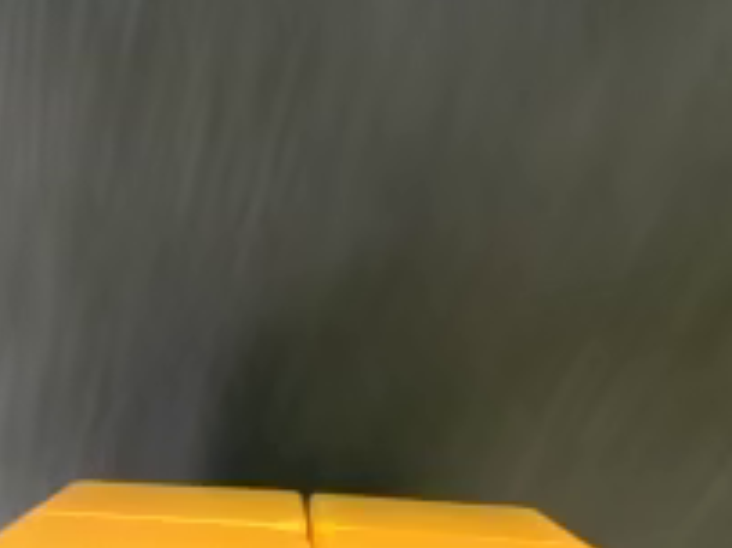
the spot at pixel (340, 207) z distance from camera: 172 millimeters
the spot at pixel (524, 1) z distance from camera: 180 millimeters
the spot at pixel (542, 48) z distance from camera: 180 millimeters
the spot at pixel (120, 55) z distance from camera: 170 millimeters
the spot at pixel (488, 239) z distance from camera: 175 millimeters
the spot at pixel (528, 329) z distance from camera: 174 millimeters
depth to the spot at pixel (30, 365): 163 millimeters
